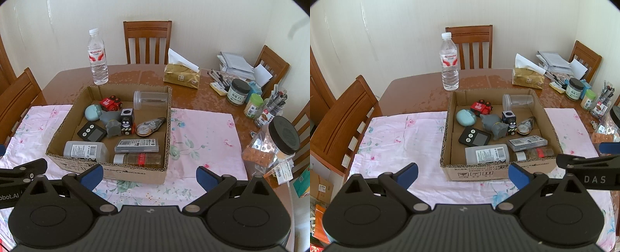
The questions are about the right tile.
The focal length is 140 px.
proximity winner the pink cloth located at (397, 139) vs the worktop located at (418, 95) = the pink cloth
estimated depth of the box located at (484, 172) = 0.27 metres
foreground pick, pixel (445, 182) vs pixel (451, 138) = pixel (445, 182)
